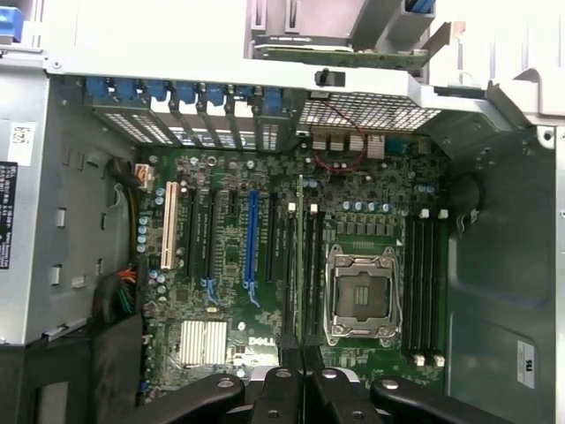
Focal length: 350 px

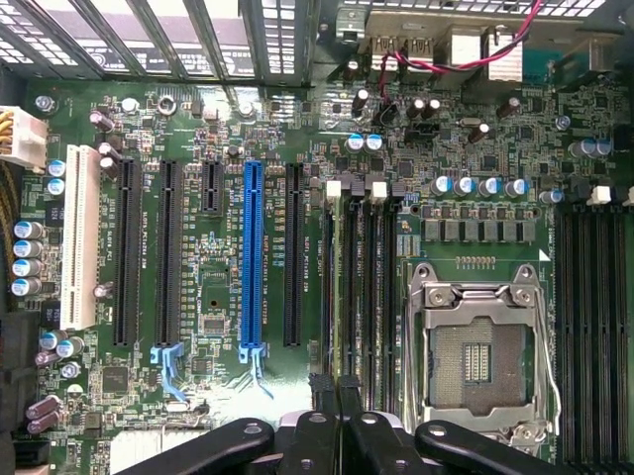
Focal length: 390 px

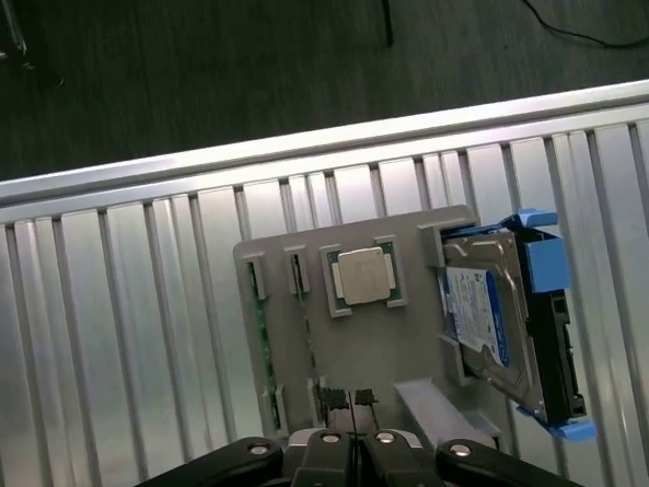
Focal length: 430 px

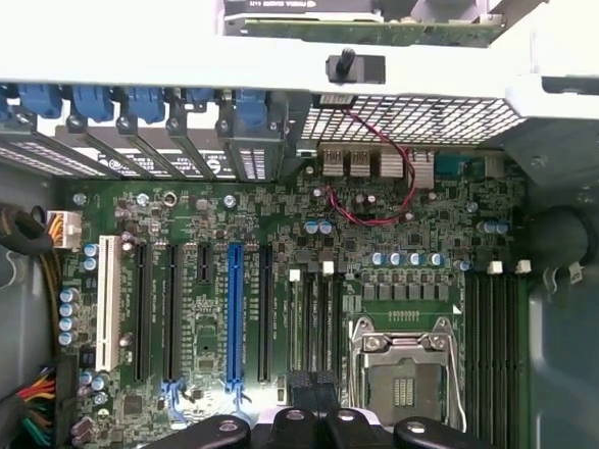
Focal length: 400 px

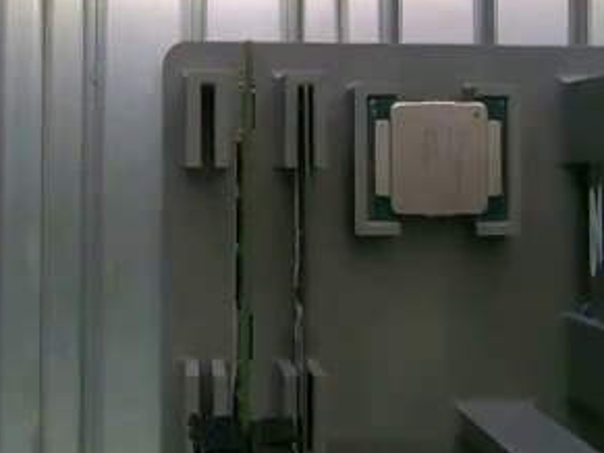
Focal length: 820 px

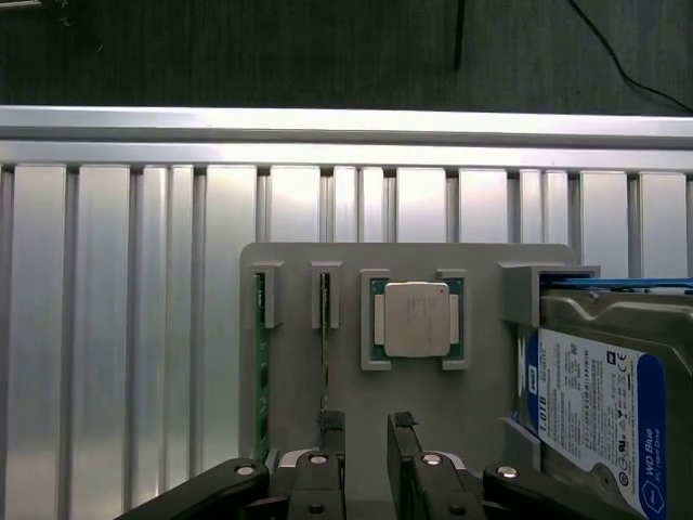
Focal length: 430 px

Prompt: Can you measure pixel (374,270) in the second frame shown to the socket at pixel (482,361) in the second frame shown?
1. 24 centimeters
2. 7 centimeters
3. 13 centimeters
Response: 2.

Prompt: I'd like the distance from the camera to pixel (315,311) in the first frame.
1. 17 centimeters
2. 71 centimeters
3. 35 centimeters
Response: 3.

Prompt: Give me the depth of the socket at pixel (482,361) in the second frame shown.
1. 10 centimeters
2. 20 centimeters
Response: 2.

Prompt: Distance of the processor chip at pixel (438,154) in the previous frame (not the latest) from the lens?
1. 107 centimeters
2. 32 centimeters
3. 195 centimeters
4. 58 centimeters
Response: 2.

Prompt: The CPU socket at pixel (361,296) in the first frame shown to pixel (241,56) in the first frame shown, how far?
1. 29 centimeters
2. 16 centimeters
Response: 1.

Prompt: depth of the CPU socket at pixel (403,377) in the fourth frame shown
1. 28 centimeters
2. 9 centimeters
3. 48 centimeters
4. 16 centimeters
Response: 1.

